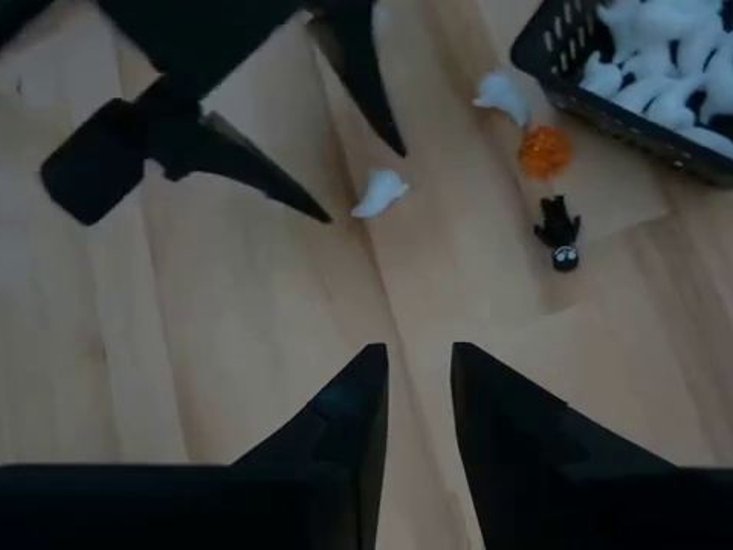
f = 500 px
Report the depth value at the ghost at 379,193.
The ghost at 379,193 sits about 262 millimeters away.

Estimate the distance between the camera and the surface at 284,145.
The surface at 284,145 sits about 287 millimeters away.

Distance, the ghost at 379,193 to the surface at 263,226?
roughly 70 millimeters

